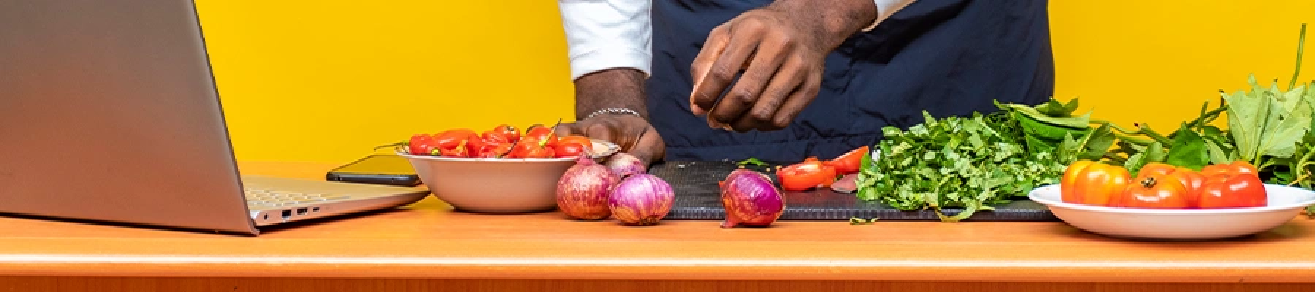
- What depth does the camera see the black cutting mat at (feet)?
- 7.3 feet
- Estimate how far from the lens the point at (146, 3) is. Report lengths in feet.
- 6.0 feet
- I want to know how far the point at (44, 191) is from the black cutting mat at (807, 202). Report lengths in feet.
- 2.5 feet
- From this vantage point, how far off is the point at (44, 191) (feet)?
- 6.8 feet
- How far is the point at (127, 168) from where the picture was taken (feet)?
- 6.4 feet
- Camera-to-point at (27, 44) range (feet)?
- 6.3 feet
